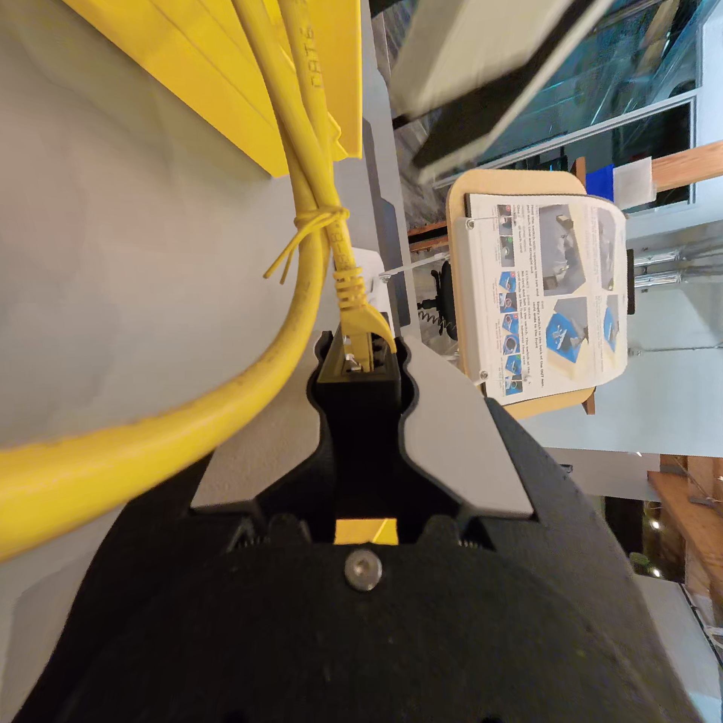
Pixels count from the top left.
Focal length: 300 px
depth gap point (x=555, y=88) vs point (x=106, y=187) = 396.7 cm
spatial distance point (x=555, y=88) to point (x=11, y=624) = 625.5 cm
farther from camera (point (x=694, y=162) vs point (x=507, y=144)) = point (x=507, y=144)
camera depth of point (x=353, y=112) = 29.4 cm
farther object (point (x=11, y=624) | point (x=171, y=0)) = point (x=171, y=0)
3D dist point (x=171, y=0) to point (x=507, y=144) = 577.8 cm
